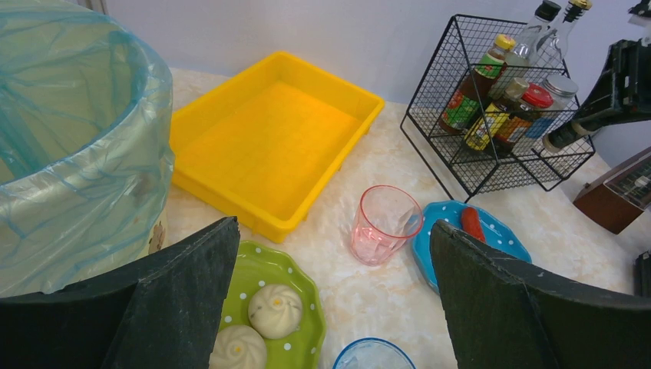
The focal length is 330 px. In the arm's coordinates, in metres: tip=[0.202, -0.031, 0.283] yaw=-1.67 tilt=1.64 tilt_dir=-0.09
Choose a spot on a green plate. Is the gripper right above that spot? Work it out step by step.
Green plate: pixel (265, 267)
Where the gripper would land: below the image
Offset right in the image ~ -0.024 m
Offset up in the image ~ 0.124 m
Image right, in the arm's axes = (cos(yaw), sin(yaw)) = (cos(-1.67), sin(-1.67)) = (-0.099, -0.995)
Image up, in the arm's axes = (-sin(yaw), cos(yaw)) = (0.995, -0.099)
Move = offset right * image right + offset up * image up = -0.024 * (-0.099, -0.995) + 0.124 * (0.995, -0.099) = (0.126, 0.012) m
Goal = tip + move = (0.202, -0.031) + (0.126, 0.012) = (0.328, -0.019) m
Length of the move = sqrt(0.126**2 + 0.012**2) = 0.127 m
Lined up (within 0.02 m)? 0.127 >= 0.02, so no
